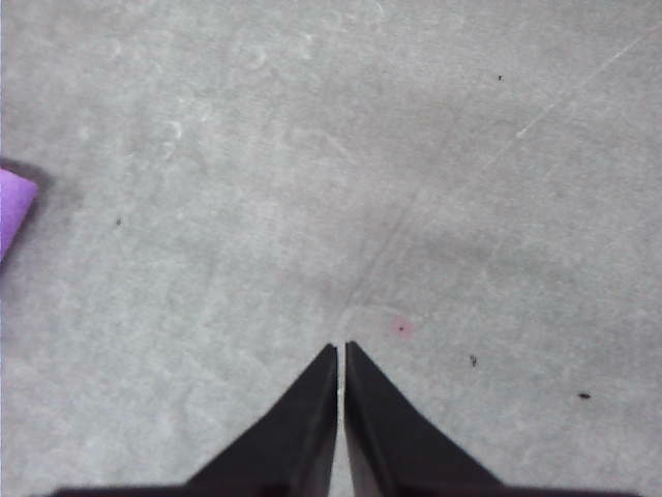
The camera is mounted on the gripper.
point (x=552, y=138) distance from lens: 25 centimetres
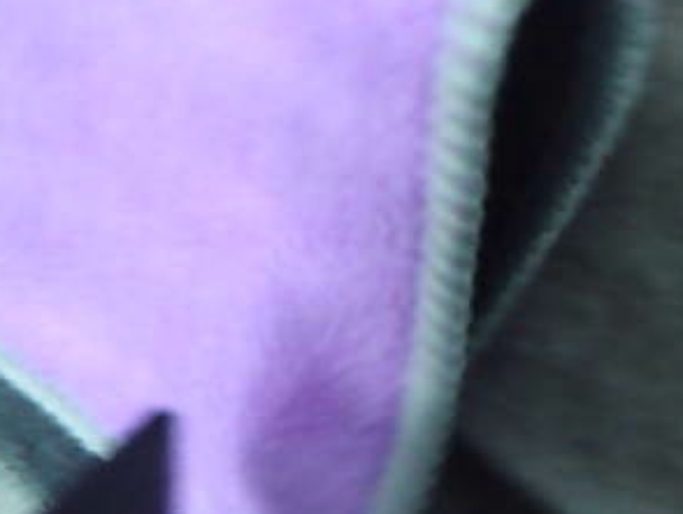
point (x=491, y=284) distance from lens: 11 centimetres
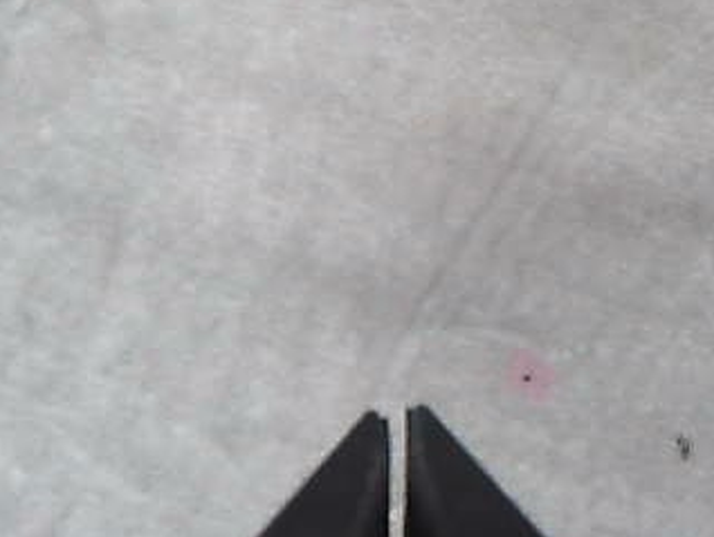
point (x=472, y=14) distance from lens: 24 centimetres
